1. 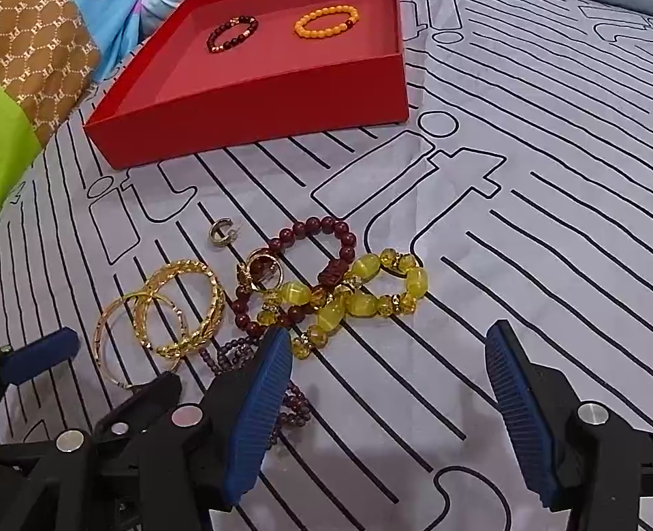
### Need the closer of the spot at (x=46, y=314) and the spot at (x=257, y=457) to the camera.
spot at (x=257, y=457)

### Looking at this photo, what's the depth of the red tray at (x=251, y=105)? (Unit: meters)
0.252

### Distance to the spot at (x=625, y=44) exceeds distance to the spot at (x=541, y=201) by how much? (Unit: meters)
0.059

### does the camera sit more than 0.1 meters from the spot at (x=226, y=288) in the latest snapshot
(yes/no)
yes

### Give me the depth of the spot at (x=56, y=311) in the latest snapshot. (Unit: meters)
0.250

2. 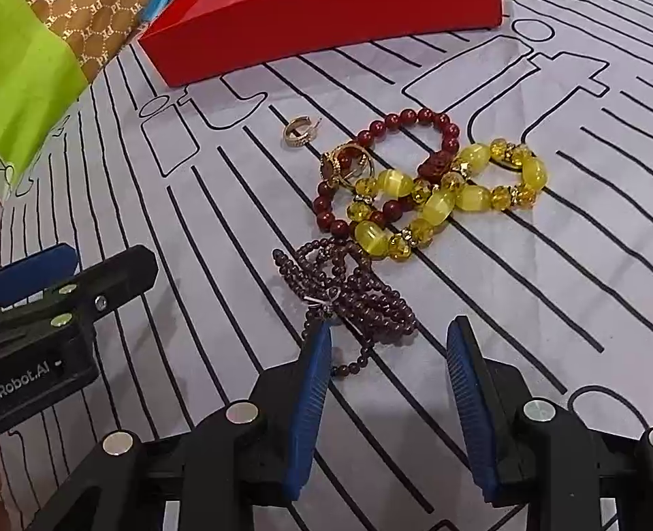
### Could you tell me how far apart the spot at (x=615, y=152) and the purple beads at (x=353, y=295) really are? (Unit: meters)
0.125

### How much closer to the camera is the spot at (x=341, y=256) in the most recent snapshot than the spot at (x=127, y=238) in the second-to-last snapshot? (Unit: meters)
0.098

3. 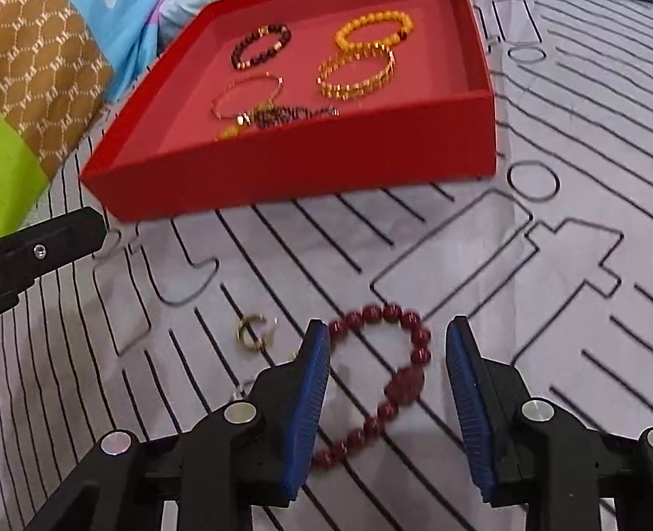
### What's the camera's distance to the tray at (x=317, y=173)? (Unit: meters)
0.202

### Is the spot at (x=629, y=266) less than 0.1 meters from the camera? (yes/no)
no

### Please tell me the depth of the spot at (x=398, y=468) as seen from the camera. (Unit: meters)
0.139

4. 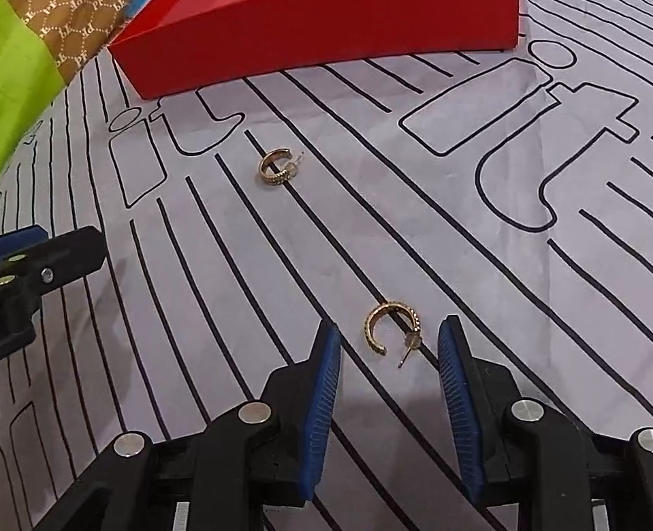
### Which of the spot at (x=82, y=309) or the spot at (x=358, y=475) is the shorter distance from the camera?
spot at (x=358, y=475)

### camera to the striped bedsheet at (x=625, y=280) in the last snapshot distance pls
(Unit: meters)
0.113

